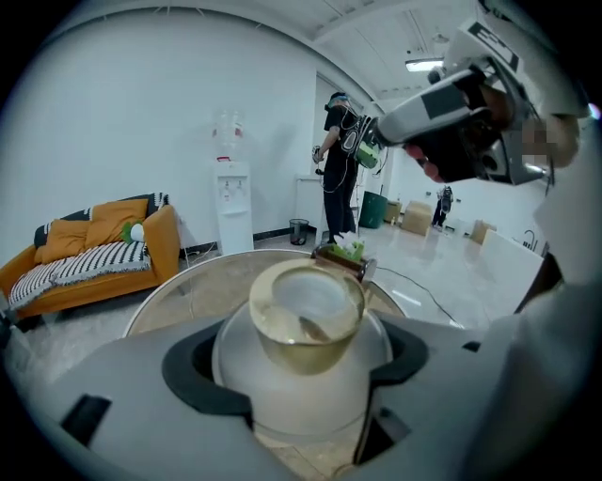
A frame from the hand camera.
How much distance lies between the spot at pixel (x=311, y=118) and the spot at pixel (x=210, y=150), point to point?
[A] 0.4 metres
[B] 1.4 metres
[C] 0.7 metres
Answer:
[B] 1.4 metres
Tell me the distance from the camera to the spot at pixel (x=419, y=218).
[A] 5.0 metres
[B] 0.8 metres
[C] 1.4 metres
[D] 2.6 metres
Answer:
[D] 2.6 metres
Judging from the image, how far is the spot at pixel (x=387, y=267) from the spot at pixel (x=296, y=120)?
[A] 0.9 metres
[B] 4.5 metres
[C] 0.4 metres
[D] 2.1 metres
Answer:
[D] 2.1 metres
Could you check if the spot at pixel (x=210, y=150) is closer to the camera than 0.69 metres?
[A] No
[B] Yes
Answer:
[A] No
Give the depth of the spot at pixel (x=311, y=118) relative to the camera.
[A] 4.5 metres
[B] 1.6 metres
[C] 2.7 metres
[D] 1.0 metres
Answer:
[B] 1.6 metres
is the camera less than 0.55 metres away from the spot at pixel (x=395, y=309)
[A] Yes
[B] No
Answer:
[A] Yes
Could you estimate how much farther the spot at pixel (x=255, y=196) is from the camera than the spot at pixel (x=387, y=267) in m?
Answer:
0.2 metres
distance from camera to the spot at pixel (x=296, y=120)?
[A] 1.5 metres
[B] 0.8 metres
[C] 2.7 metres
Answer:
[A] 1.5 metres
